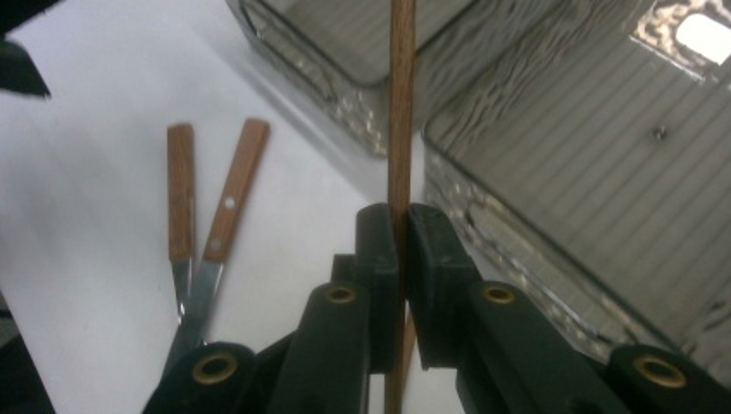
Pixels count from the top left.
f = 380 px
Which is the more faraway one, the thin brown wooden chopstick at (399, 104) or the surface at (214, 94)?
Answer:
surface at (214, 94)
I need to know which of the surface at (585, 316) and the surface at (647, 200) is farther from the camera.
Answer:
surface at (647, 200)
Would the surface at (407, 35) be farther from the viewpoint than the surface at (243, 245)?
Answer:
no
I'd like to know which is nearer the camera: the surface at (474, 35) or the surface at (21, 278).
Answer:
surface at (474, 35)
